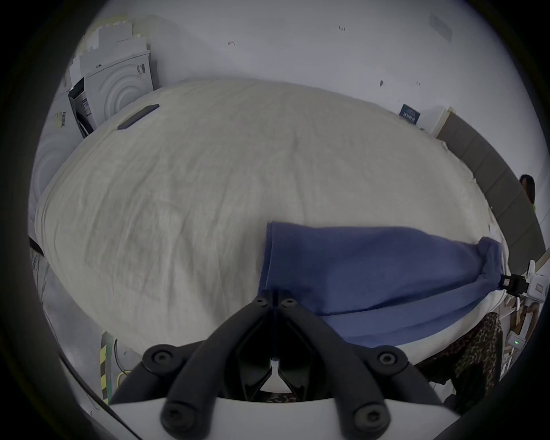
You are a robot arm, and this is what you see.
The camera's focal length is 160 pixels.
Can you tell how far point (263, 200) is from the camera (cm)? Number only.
19.1
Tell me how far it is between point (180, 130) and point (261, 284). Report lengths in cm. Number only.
34.0
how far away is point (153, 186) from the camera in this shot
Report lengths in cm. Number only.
18.6
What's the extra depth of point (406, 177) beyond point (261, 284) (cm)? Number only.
14.2
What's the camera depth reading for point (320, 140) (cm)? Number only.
28.7
